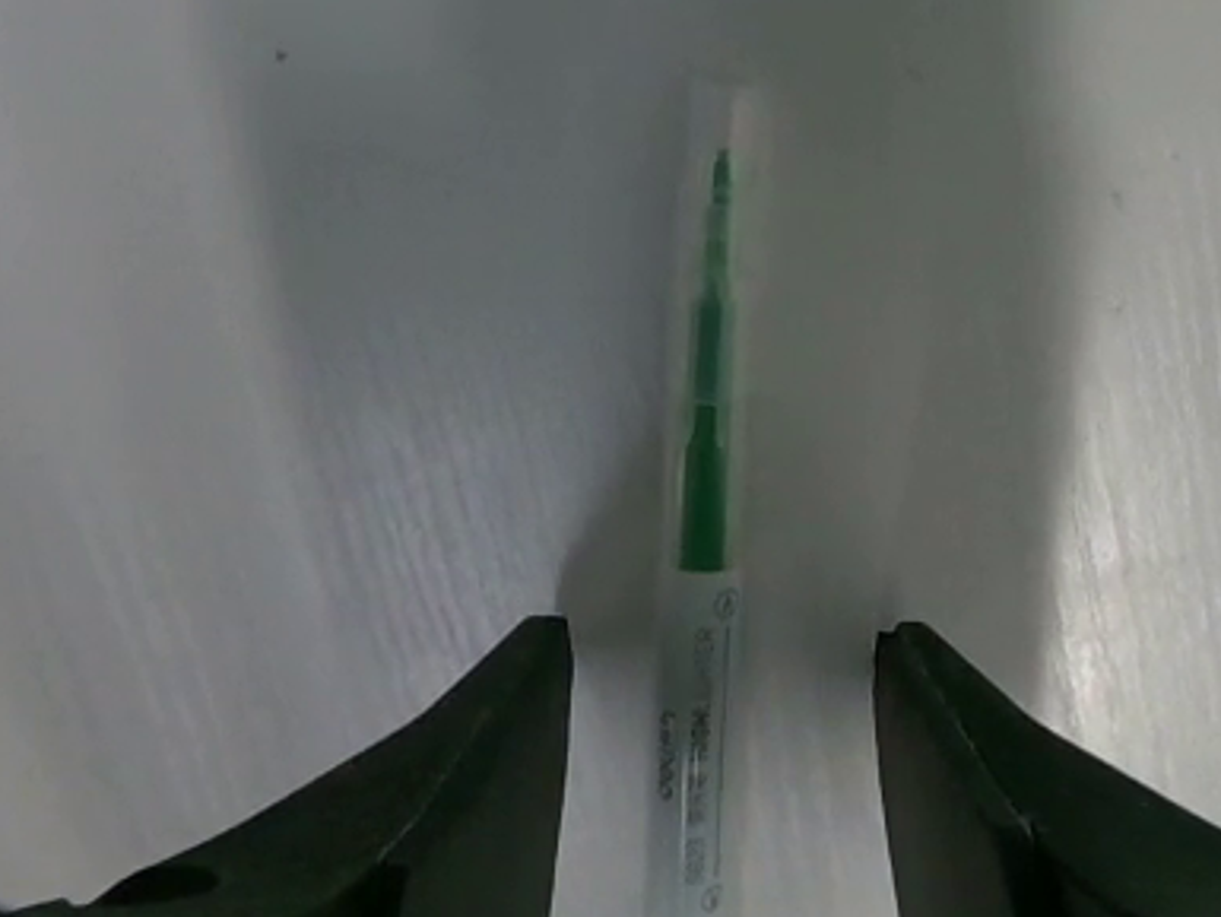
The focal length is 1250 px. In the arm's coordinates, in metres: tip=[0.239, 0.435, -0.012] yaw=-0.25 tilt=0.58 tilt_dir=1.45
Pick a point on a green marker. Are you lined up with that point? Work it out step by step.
Green marker: pixel (702, 591)
Going straight down, the gripper lands at: (720, 638)
Offset right in the image ≈ -0.003 m
Offset up in the image ≈ 0.007 m
Image right, in the arm's axes = (cos(yaw), sin(yaw)) = (cos(-0.25), sin(-0.25)) = (0.969, -0.247)
Image up, in the arm's axes = (-sin(yaw), cos(yaw)) = (0.247, 0.969)
Move = offset right * image right + offset up * image up = -0.003 * (0.969, -0.247) + 0.007 * (0.247, 0.969) = (-0.001, 0.008) m
New position = tip + move = (0.239, 0.435) + (-0.001, 0.008) = (0.238, 0.443) m
Length of the move = sqrt((-0.001)^2 + 0.008^2) = 0.008 m
Lined up (within 0.02 m)? 0.008 < 0.02, so yes
